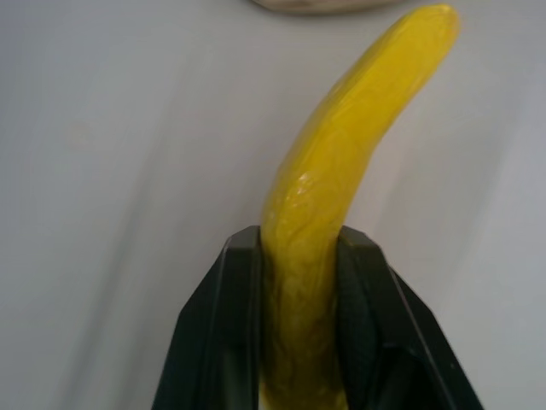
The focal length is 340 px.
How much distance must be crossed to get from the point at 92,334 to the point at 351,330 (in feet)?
0.486

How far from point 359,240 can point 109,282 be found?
0.144m

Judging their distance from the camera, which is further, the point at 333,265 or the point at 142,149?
the point at 142,149

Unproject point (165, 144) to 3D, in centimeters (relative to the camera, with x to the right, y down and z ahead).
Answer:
(-5.8, -3.4, 19.0)

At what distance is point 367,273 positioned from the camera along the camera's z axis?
6.5 centimetres

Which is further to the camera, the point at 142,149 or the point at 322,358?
the point at 142,149

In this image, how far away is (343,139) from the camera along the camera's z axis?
0.261ft

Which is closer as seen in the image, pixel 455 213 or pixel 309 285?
pixel 309 285

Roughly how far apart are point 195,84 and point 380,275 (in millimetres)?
167

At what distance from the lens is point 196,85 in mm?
195

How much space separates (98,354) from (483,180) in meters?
0.196

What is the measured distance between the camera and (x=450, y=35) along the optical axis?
3.65 inches

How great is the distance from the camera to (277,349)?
7.2cm

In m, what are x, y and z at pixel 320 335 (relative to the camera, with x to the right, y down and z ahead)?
(0.011, 0.028, 0.072)

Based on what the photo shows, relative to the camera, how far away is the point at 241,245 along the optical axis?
0.073 meters

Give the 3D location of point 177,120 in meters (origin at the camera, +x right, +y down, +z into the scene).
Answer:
(-0.052, -0.048, 0.192)

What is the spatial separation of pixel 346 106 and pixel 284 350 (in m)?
0.058

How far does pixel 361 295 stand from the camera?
6.2 cm

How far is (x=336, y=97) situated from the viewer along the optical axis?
0.085 metres

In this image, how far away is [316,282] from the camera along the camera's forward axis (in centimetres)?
7.3

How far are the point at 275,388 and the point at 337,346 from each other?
1.6 centimetres
